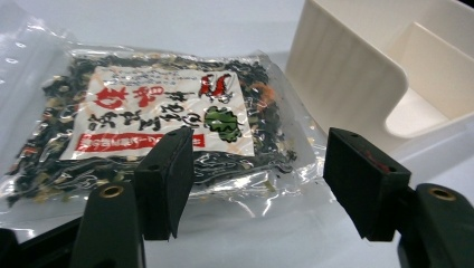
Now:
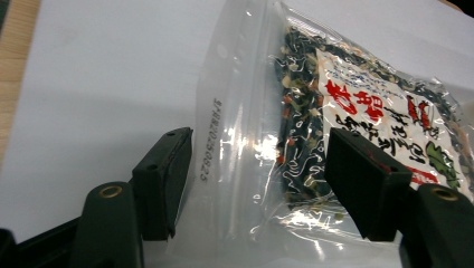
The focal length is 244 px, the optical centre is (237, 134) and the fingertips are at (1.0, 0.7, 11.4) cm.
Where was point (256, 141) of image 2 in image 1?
out of view
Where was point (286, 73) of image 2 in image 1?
[55, 95]
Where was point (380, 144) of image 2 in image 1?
[143, 125]
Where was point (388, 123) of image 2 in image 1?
[159, 105]
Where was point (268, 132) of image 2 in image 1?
[12, 149]
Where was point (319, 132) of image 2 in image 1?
[63, 134]
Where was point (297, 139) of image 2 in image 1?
[39, 145]
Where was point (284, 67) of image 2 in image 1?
[51, 91]
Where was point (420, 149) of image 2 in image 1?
[198, 116]
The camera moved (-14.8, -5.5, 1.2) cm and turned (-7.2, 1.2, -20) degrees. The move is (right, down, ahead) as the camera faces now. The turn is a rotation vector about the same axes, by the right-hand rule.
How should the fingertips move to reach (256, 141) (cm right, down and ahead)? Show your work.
Match in image 1: out of view, so can't triangulate
Depth by eye ~ 12.5 cm
Right of the camera = (x - centre x) * depth / focal length = (256 - 237) * 12.5 / 244 = 1.0 cm
Down from the camera = (y - centre y) * depth / focal length = (141 - 134) * 12.5 / 244 = 0.4 cm
From the fingertips = (right, down, depth) - fingertips = (1.0, 0.4, 12.5) - (1.0, 0.7, 11.4) = (0.0, -0.3, 1.1) cm
Between the fingers? maybe
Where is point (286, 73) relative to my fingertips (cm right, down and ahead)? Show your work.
Match in image 1: (55, 95)
Lens distortion: small
Without the rotation = (55, 95) rotated by (7.2, -1.2, 20) degrees = (70, -3)
Disparity in x = 70 - 286 = -216 px
Pixels from centre = 70 - 237 = -167 px
Depth = (focal length * move right - pixels from centre * move ahead) / disparity = (244 * (-14.8) - (-167) * 1.2) / (-216) = (-3611.2 - (-200.4)) / (-216) = -3410.8 / (-216) = 15.8 cm
Right of the camera = (x - centre x) * depth / focal length = (286 - 237) * 15.8 / 244 = 3.2 cm
Down from the camera = (y - centre y) * depth / focal length = (73 - 134) * 15.8 / 244 = -4.0 cm
From the fingertips = (right, down, depth) - fingertips = (3.2, -4.0, 15.8) - (1.0, 0.7, 11.4) = (2.2, -4.7, 4.4) cm
Between the fingers? no
